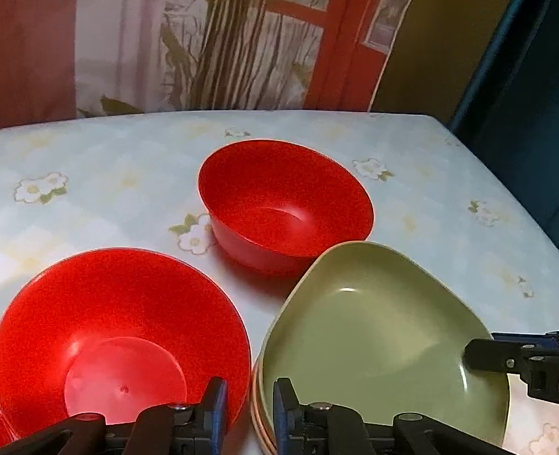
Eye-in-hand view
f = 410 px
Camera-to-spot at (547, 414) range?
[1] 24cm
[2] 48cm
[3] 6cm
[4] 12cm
1
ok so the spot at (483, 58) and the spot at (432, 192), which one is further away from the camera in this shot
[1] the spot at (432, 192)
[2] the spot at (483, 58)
2
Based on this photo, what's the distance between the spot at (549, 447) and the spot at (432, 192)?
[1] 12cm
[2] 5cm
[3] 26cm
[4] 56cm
3
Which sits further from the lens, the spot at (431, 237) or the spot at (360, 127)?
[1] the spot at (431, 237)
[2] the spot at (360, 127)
2
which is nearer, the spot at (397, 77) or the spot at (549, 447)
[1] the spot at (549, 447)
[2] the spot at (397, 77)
1
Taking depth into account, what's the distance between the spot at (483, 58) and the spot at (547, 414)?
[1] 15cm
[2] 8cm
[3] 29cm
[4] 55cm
4
